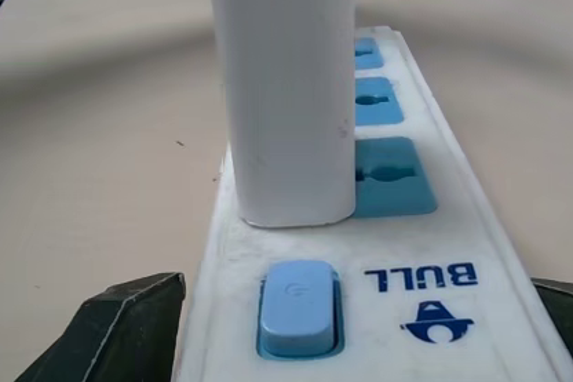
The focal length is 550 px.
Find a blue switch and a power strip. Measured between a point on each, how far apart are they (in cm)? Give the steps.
Blue switch: at (300, 324), depth ≈ 7.8 cm
Power strip: at (376, 366), depth ≈ 7.4 cm
Offset in the image plane ≈ 1.2 cm
Depth offset = 7.8 − 7.4 = 0.4 cm
Straight-line distance = √(offset in the image plane² + depth offset²) = √(1.2² + 0.4²) = 1.3 cm
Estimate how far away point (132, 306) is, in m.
0.077
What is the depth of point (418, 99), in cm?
14.8
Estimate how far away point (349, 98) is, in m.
0.090
